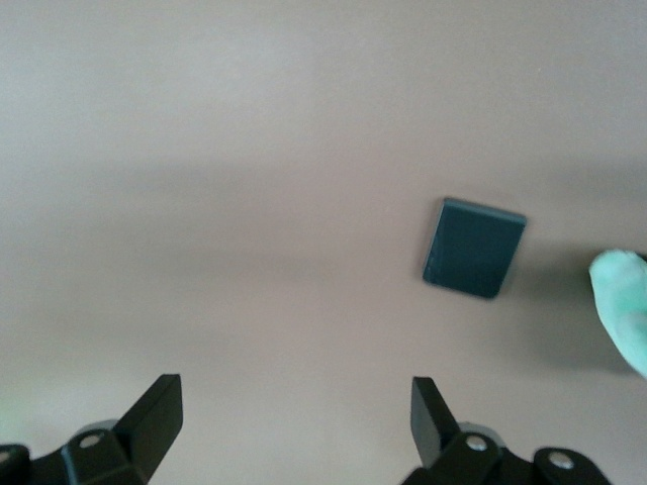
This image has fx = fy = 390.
<question>Pixel (185, 449) and the phone located at (474, 248): which one is nearer to the camera?</question>
<answer>Closer: the phone located at (474, 248)</answer>
<question>From the camera, how far is pixel (200, 74)?</question>
<answer>The camera is 37.6 centimetres from pixel (200, 74).</answer>
<question>What depth does the camera see pixel (578, 288) at?</question>
<answer>Estimated at 35.4 centimetres.</answer>
<question>how far away is the phone located at (474, 248) from pixel (200, 74)</question>
<answer>About 30.8 centimetres, straight-line.</answer>
<question>Distance of pixel (435, 321) from the lens?</question>
<answer>Somewhere near 40.1 centimetres.</answer>
<question>How far is pixel (274, 227) from where the picture was taken?</question>
<answer>Roughly 41.2 centimetres from the viewpoint.</answer>
